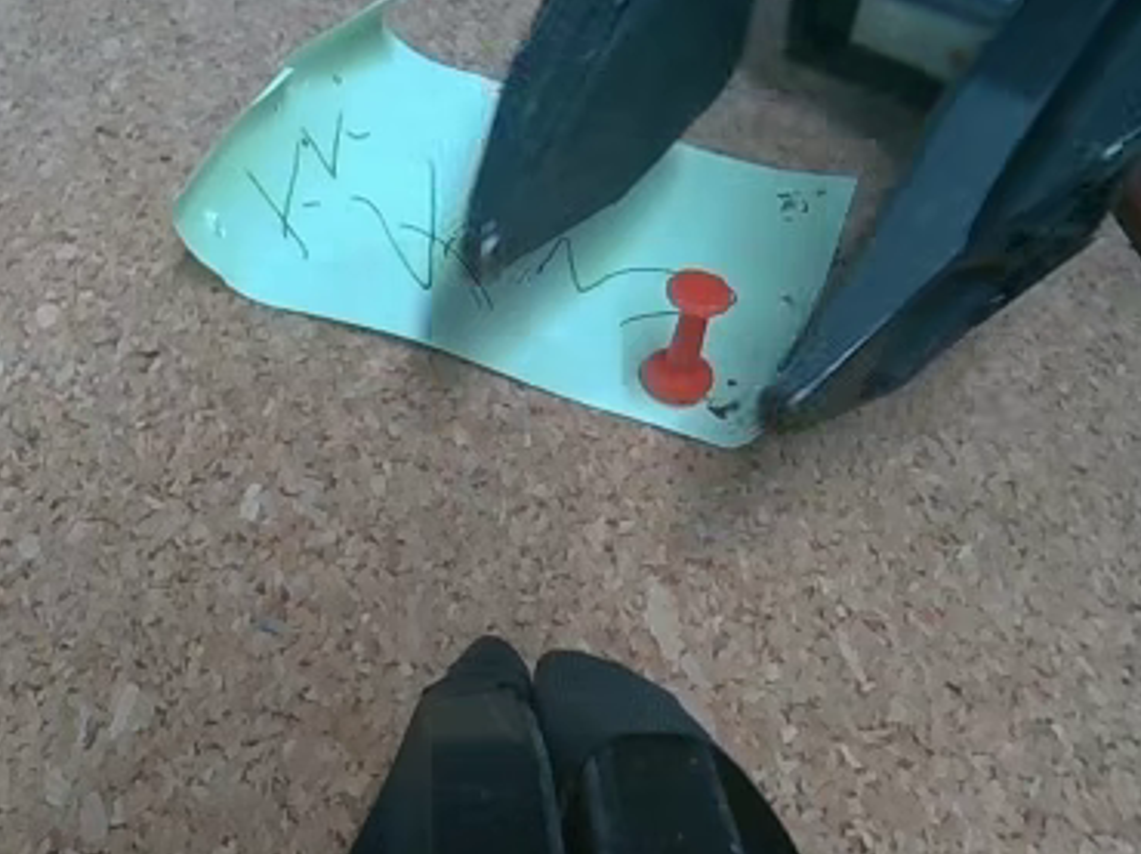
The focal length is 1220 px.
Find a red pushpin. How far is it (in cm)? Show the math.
Pixel: (673, 374)
Edges: (669, 405), (705, 274)
Apparent span = sqrt((705 - 669)**2 + (405 - 274)**2) = 136 px
True span ~ 1.4 cm
Depth = focal length * true span / apparent span = 1220 * 1.4 / 136 = 12.6 cm
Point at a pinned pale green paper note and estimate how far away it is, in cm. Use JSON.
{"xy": [325, 211], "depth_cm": 15.0}
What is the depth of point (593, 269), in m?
0.145
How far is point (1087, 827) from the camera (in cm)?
10.5
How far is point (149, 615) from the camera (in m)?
0.113
